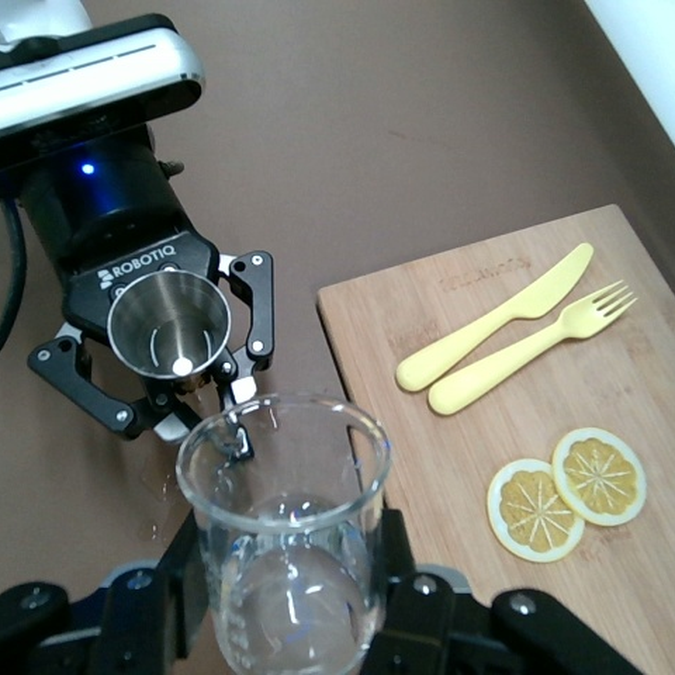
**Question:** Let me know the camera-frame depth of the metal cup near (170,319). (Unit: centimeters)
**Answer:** 23.3 centimeters.

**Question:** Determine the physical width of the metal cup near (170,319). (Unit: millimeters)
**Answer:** 47 millimeters.

